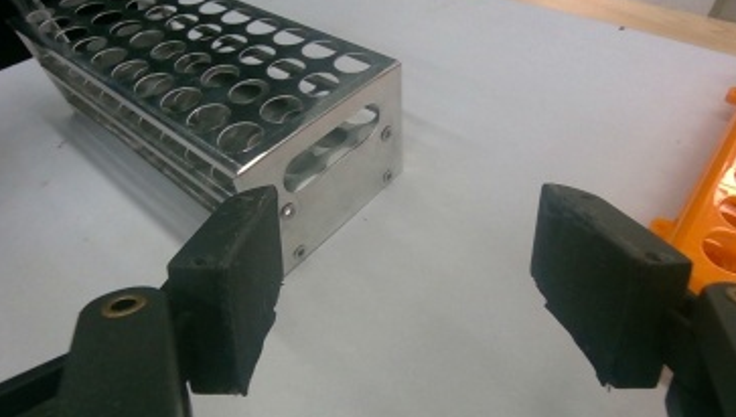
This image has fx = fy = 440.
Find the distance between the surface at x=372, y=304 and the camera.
21.0cm
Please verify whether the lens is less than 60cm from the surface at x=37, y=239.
yes
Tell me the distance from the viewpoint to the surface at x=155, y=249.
24.4cm
